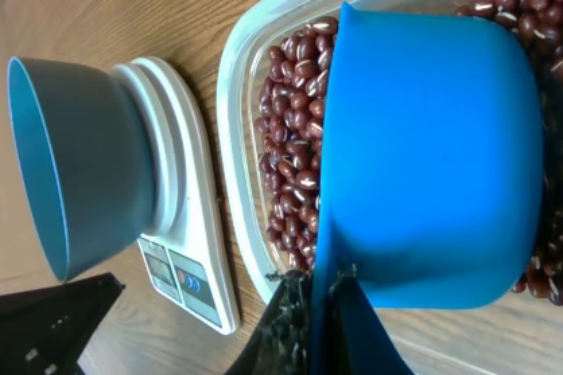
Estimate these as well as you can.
[request] What's the end-to-end length of the small blue scoop at pixel x=433, y=164?
[reply] 0.072 m
[request] Hey, how wide's the small blue scoop at pixel x=433, y=164?
[reply] 0.050 m
